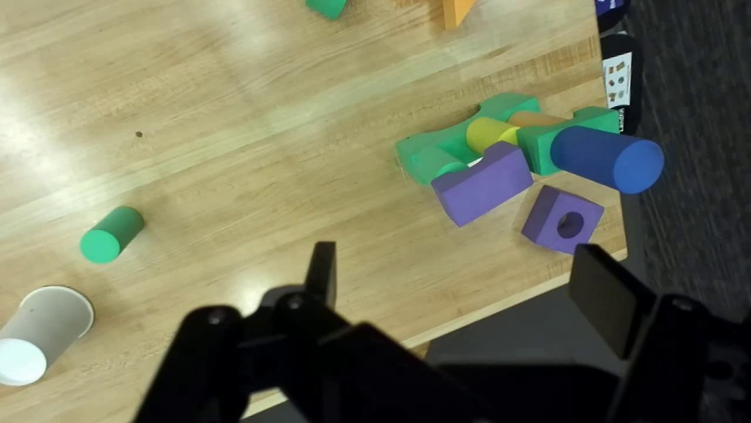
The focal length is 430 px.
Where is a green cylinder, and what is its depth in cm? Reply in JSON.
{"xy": [110, 235], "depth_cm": 43.0}
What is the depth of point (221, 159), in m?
0.499
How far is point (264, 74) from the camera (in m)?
0.477
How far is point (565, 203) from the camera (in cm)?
57.0
